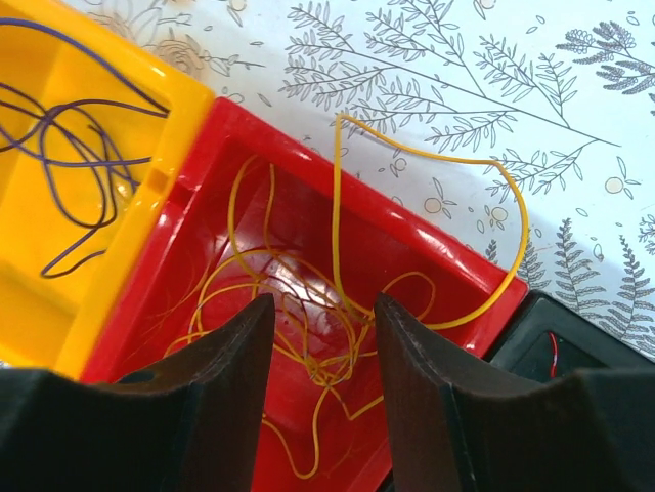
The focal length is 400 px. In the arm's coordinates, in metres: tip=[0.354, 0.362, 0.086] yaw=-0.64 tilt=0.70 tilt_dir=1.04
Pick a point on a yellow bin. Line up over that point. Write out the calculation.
Yellow bin: at (53, 318)
Where the gripper would land: (336, 265)
Gap right in the picture ~ -0.156 m
Gap up in the picture ~ -0.031 m
Picture right, in the arm's axes = (cos(yaw), sin(yaw)) = (cos(-0.64), sin(-0.64)) = (0.802, -0.597)
Picture up, in the arm's axes = (-sin(yaw), cos(yaw)) = (0.597, 0.802)
Move = gap right * picture right + gap up * picture up = -0.156 * (0.802, -0.597) + (-0.031) * (0.597, 0.802) = (-0.144, 0.068) m
Goal = tip + move = (0.354, 0.362) + (-0.144, 0.068) = (0.210, 0.430) m
Length of the move = sqrt((-0.144)**2 + 0.068**2) = 0.159 m
Already lined up (within 0.02 m)? 0.159 >= 0.02, so no
